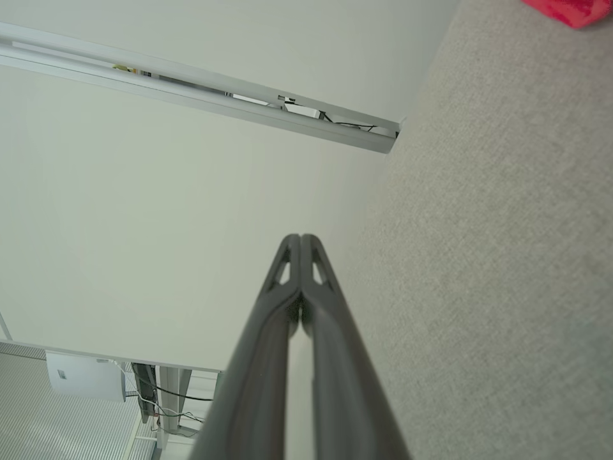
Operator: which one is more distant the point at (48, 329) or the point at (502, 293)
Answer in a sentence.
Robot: Looking at the point at (48, 329) and the point at (502, 293), the one further back is the point at (48, 329).
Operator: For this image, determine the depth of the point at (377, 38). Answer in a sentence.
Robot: The camera sees the point at (377, 38) at a depth of 21.7 in.
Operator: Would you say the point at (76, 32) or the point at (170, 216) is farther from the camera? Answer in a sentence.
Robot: Between the point at (76, 32) and the point at (170, 216), the greater distance from the camera belongs to the point at (170, 216).
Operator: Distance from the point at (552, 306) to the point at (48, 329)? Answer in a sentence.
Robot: The point at (552, 306) lies at a distance from the point at (48, 329) of about 53.6 in.
